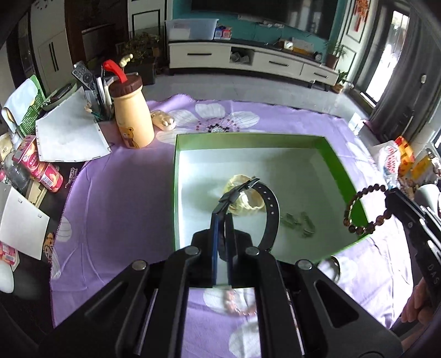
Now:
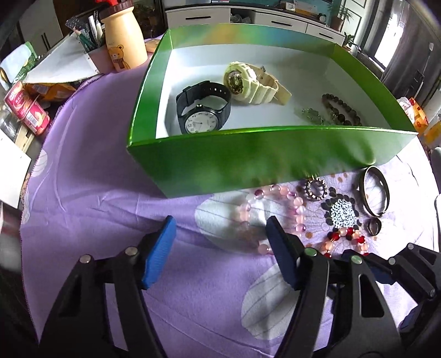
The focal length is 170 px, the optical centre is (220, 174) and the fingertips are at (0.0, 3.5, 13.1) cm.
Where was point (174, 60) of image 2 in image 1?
[182, 160]
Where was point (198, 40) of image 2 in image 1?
[201, 144]
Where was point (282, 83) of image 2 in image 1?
[270, 187]
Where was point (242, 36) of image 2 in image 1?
[239, 142]
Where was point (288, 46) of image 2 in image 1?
[279, 146]
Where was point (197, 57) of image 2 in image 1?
[199, 154]
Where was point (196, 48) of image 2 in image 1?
[199, 150]
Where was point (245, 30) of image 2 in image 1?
[241, 137]
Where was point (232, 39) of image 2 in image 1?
[230, 144]
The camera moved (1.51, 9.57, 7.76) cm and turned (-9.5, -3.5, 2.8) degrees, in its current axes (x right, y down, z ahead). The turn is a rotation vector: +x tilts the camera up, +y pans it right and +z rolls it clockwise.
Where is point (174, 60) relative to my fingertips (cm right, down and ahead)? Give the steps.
In image 1: (182, 160)
Lens distortion: too large to triangulate
Estimated depth ≈ 19.2 cm
Right of the camera ≈ -6.5 cm
Down from the camera ≈ -16.0 cm
Offset = (right, down, depth) − fingertips = (-6.5, -16.0, 19.2) − (0.0, 3.5, 13.1) = (-6.5, -19.5, 6.1) cm
If I closed now, would that point be between the fingertips? no
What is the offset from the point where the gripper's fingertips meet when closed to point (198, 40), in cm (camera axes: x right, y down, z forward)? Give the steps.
In image 1: (201, 144)
Lens distortion: too large to triangulate
Estimated depth ≈ 17.9 cm
Right of the camera ≈ -3.1 cm
Down from the camera ≈ -18.5 cm
Offset = (right, down, depth) − fingertips = (-3.1, -18.5, 17.9) − (0.0, 3.5, 13.1) = (-3.1, -22.0, 4.8) cm
If I closed now, would that point be between the fingertips? no
